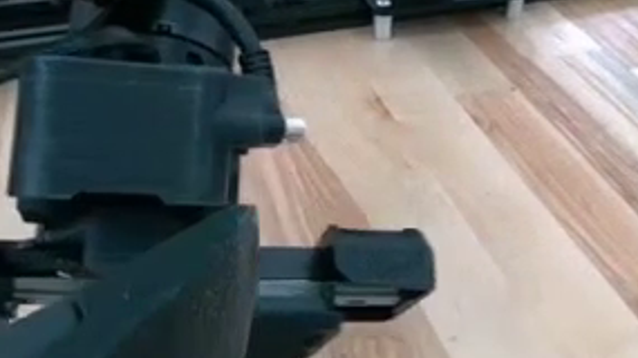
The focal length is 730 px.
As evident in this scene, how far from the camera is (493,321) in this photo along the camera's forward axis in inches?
12.33

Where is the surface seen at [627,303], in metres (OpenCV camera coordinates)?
(0.139, 0.056, 0.319)

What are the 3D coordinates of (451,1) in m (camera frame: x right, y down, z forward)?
(0.093, -0.124, 0.494)

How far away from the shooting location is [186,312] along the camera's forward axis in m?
0.083

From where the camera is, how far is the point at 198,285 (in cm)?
8.5

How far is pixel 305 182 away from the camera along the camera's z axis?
1.249 feet

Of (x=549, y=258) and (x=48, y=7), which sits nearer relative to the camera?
(x=549, y=258)

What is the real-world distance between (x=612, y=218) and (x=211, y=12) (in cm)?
24.8

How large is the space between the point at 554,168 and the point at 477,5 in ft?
0.570

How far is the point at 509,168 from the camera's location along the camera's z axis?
1.277 feet

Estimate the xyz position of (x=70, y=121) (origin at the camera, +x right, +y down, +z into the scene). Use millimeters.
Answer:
(-56, -13, 172)

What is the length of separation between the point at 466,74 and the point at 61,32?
255mm

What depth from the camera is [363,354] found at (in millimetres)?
301

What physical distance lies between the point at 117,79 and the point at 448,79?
12.44 inches

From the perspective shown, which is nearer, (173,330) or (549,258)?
(173,330)

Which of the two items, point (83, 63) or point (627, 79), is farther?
point (627, 79)

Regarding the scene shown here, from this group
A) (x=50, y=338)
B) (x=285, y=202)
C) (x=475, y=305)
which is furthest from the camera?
(x=285, y=202)

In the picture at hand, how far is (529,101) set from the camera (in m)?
0.439

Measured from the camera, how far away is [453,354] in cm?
30.0

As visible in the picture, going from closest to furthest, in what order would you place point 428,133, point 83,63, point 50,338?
1. point 50,338
2. point 83,63
3. point 428,133

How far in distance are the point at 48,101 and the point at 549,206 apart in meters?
0.268

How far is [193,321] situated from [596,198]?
0.329 metres

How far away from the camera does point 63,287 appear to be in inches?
8.79
